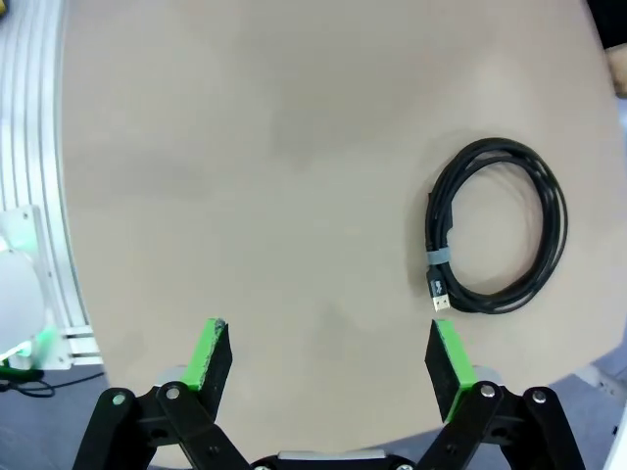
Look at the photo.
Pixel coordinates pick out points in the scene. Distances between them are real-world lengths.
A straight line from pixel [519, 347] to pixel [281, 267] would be two hundred fifty-two millimetres long.
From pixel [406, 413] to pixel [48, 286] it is four hundred eighty-two millimetres.
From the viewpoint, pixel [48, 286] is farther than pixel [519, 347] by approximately eighty-seven millimetres.
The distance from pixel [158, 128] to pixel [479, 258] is two hundred ninety-five millimetres.
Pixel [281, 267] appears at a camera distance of two hundred seventy-seven millimetres.
